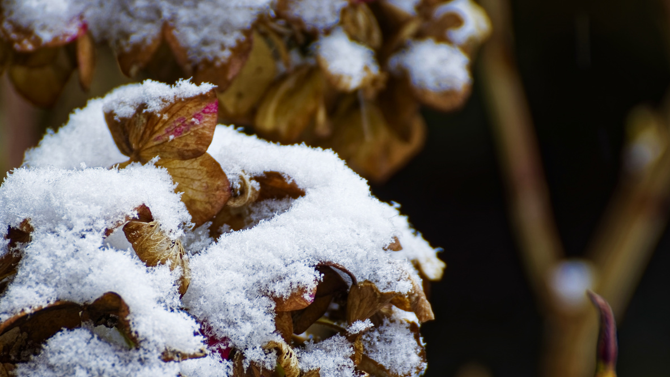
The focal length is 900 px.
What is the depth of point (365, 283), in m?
0.223
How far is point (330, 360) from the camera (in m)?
0.225
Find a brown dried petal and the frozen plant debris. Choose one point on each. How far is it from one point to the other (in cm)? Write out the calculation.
Brown dried petal: at (167, 130), depth: about 22.9 cm
Frozen plant debris: at (191, 331), depth: about 20.9 cm
Difference in the image plane: about 5.1 cm
Depth difference = 22.9 - 20.9 = 2.0 cm
Straight-line distance = sqrt(difference in the image plane^2 + depth difference^2) = sqrt(5.1^2 + 2.0^2) = 5.5 cm
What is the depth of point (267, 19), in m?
0.286
